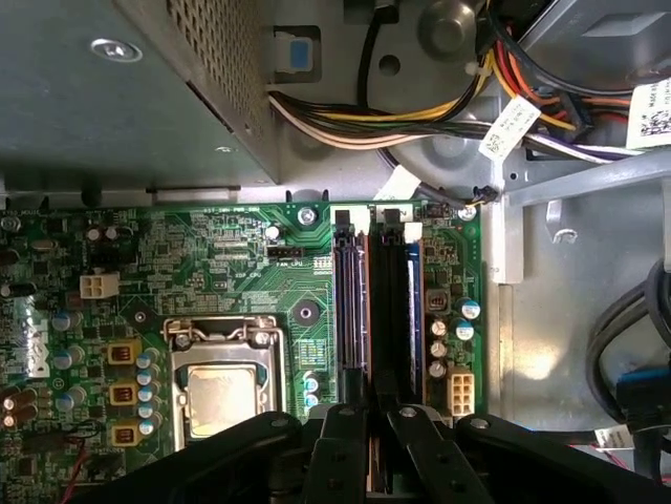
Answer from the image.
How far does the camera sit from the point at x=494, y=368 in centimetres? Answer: 20.1
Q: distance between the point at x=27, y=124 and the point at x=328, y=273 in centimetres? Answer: 12.2
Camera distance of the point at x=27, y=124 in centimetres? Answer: 9.0
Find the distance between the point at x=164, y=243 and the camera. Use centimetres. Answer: 18.5
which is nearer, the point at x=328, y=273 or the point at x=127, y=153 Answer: point at x=127, y=153
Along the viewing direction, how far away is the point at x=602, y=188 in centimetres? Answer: 12.4
